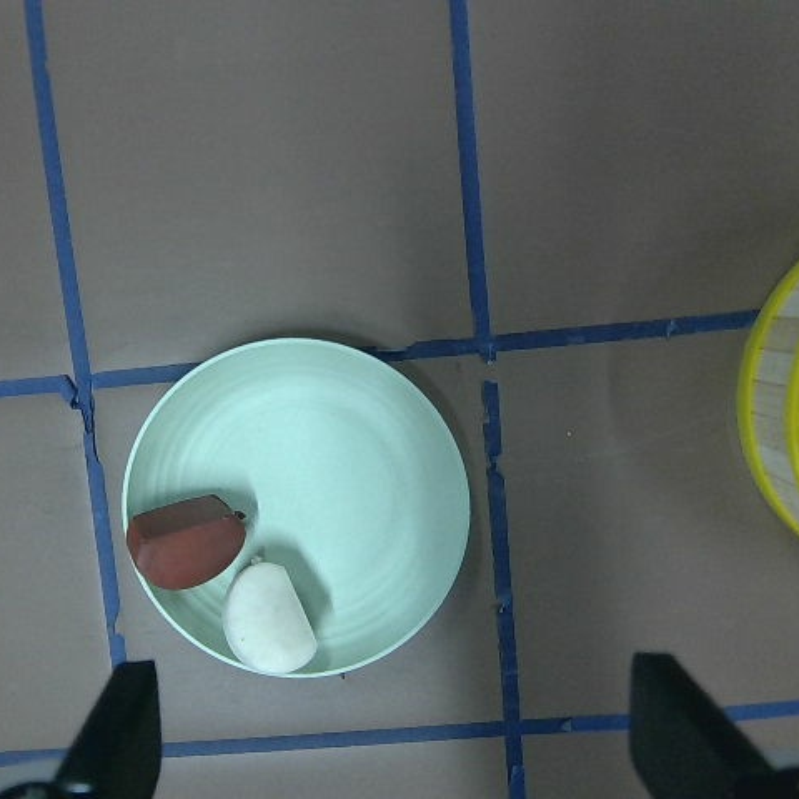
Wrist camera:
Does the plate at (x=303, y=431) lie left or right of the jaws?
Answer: For the plate at (x=303, y=431), it's left.
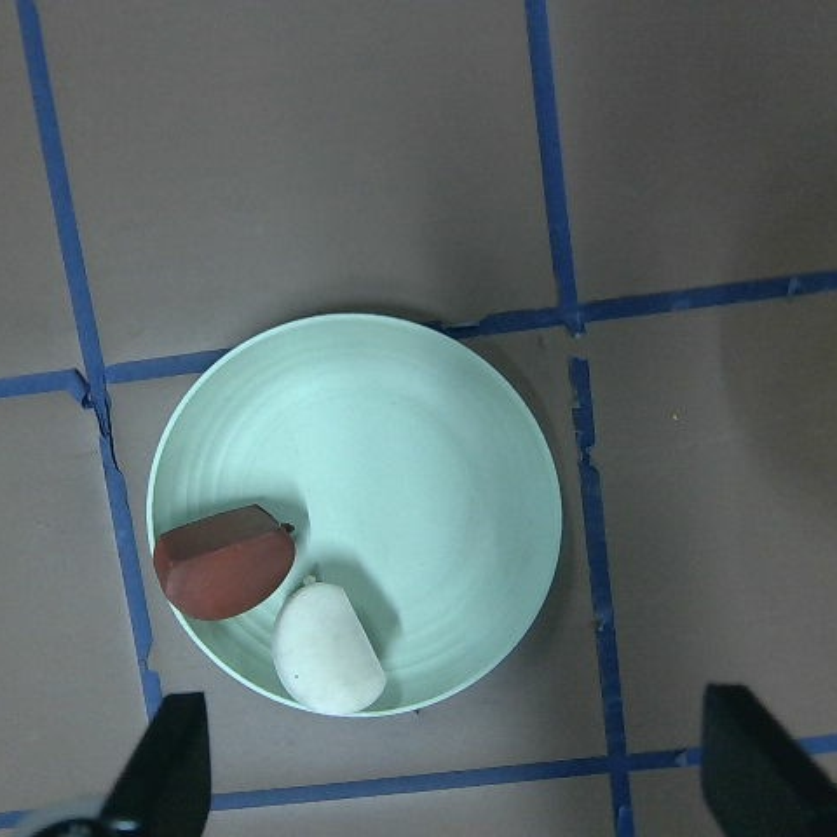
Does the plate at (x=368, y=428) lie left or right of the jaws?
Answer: For the plate at (x=368, y=428), it's left.
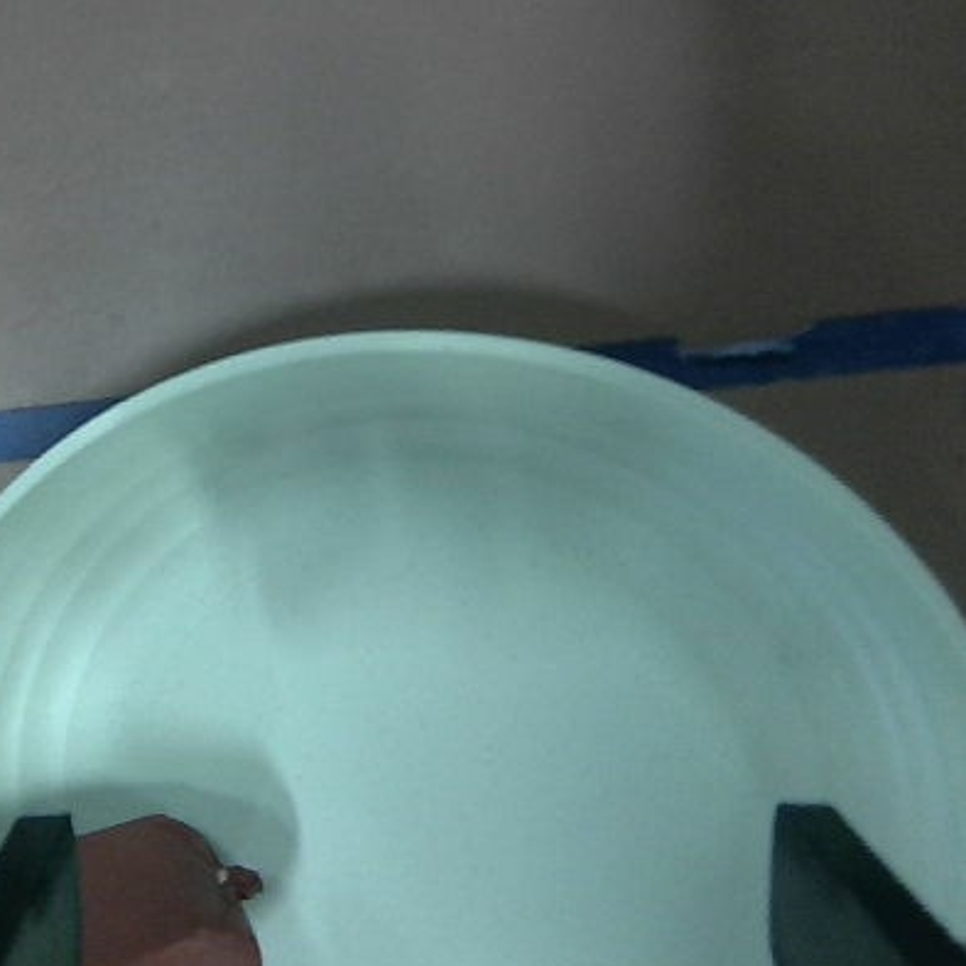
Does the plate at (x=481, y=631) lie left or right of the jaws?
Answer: For the plate at (x=481, y=631), it's right.
